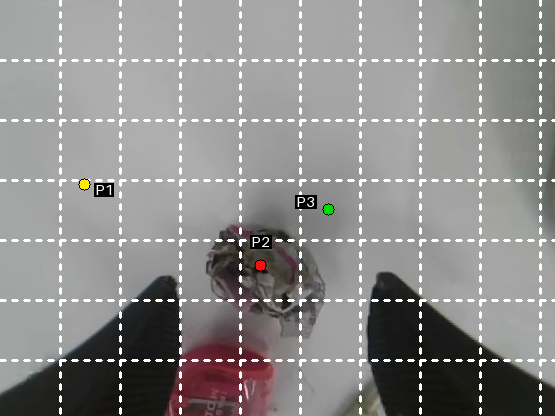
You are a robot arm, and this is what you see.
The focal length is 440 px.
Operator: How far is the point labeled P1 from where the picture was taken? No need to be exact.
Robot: approx. 17 centimetres
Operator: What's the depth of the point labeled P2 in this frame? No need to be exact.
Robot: approx. 15 centimetres
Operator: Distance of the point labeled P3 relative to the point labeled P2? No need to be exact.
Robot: approx. 4 centimetres
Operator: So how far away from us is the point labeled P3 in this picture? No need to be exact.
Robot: approx. 18 centimetres
